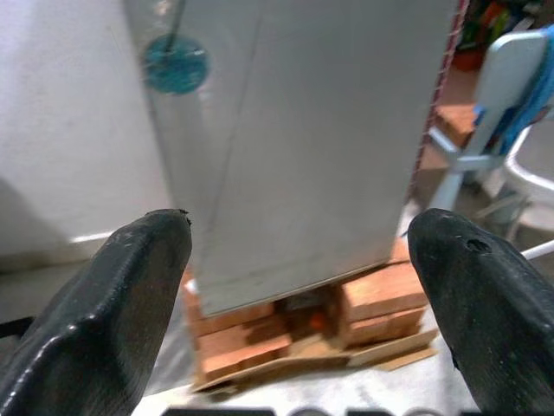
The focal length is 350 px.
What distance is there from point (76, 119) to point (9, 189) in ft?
0.86

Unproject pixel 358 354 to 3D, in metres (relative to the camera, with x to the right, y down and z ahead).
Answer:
(0.179, 0.342, 0.811)

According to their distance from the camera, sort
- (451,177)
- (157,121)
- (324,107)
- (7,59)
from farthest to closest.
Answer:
(451,177) > (7,59) > (324,107) > (157,121)

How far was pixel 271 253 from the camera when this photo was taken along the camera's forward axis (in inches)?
25.38

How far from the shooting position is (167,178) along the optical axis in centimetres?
47.4

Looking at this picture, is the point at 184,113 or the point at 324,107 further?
the point at 324,107

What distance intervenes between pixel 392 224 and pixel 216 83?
0.50m

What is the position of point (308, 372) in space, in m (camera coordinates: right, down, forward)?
(0.066, 0.400, 0.849)

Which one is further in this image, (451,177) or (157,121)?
(451,177)

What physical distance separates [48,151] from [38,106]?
4.49 inches

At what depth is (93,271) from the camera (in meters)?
0.07

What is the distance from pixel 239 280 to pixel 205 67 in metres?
0.39

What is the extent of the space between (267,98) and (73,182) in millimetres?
737

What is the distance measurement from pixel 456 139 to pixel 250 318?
80.8 centimetres

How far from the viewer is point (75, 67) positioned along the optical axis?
80.0cm

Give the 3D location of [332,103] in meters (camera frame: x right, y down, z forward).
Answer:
(0.072, -0.145, 0.496)

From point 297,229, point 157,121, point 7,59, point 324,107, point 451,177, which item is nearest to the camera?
point 157,121

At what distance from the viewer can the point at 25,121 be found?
2.722 feet

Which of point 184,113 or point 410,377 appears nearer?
point 184,113

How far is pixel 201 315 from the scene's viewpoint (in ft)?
2.58

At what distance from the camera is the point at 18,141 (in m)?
0.85

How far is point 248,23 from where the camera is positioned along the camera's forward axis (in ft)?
1.28

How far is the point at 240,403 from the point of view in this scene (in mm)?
801
